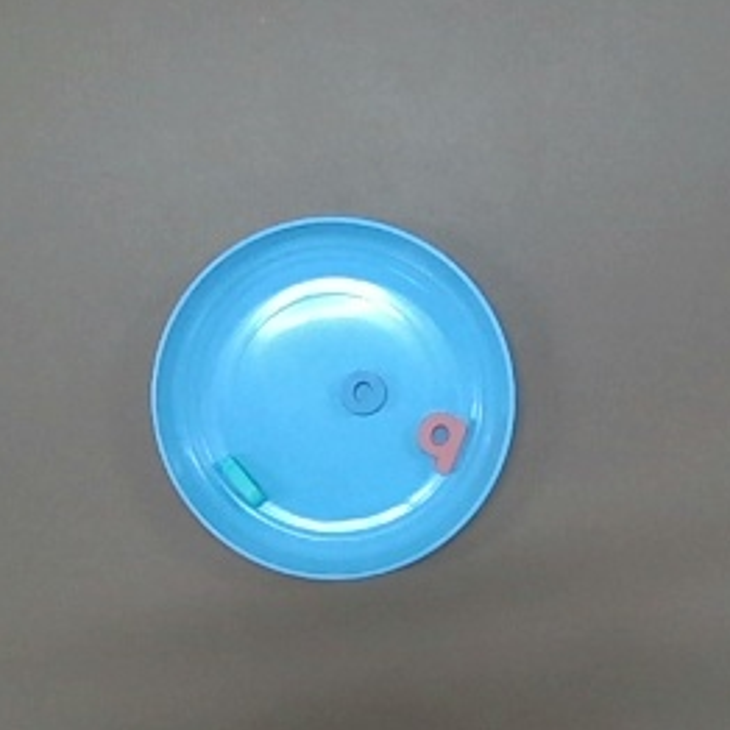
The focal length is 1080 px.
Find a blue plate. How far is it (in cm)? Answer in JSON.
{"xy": [332, 380], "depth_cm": 60.2}
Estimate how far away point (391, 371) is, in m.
0.601
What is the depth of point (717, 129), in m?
0.590
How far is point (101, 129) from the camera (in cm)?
59.6
